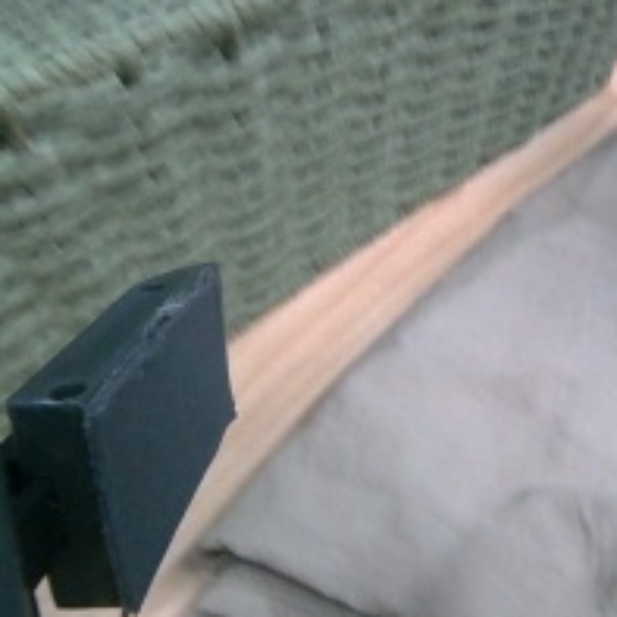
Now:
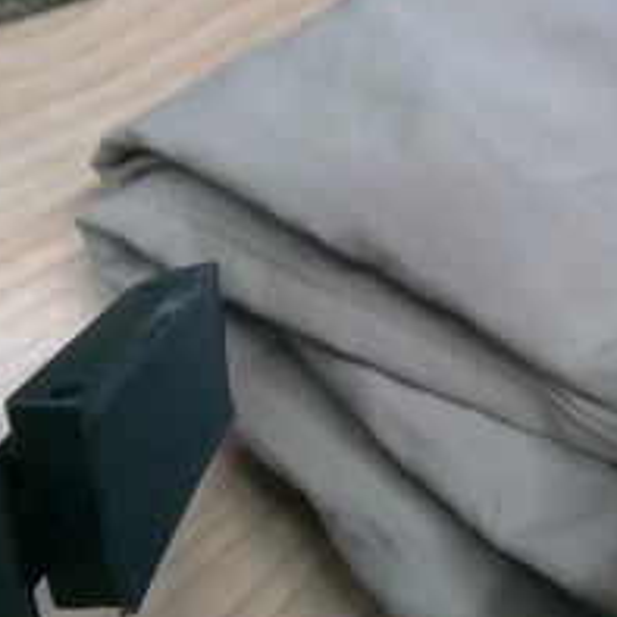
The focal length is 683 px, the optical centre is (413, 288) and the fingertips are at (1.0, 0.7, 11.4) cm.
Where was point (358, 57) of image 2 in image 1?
[354, 455]
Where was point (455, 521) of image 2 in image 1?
out of view
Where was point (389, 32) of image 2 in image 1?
[371, 427]
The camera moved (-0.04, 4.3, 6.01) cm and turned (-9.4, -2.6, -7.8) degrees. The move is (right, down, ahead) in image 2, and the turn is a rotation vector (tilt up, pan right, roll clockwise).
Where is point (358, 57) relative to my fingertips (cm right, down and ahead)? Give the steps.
Match in image 1: (354, 455)
Lens distortion: small
Without the rotation = (354, 455) rotated by (9.4, 2.6, 7.8) degrees = (372, 333)
Disparity in y = 333 - 57 = 276 px
Pixels from centre = 333 - 288 = 45 px
Depth = (focal length * move down - pixels from centre * move ahead) / disparity = (683 * 4.3 - 45 * 6.01) / 276 = (2936.9 - 270.45) / 276 = 2666.45 / 276 = 9.7 cm
Right of the camera = (x - centre x) * depth / focal length = (358 - 413) * 9.7 / 683 = -0.8 cm
Down from the camera = (y - centre y) * depth / focal length = (57 - 288) * 9.7 / 683 = -3.3 cm
From the fingertips = (right, down, depth) - fingertips = (-0.8, -3.3, 9.7) - (1.0, 0.7, 11.4) = (-1.8, -4.0, -1.7) cm
Between the fingers? no
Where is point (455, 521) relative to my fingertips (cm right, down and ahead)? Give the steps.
Match in image 1: out of view, so can't triangulate
Depth by eye ≈ 8.8 cm
Right of the camera = (x - centre x) * depth / focal length = (455 - 413) * 8.8 / 683 = 0.5 cm
Down from the camera = (y - centre y) * depth / focal length = (521 - 288) * 8.8 / 683 = 3.0 cm
From the fingertips = (right, down, depth) - fingertips = (0.5, 3.0, 8.8) - (1.0, 0.7, 11.4) = (-0.5, 2.3, -2.6) cm
Between the fingers? maybe
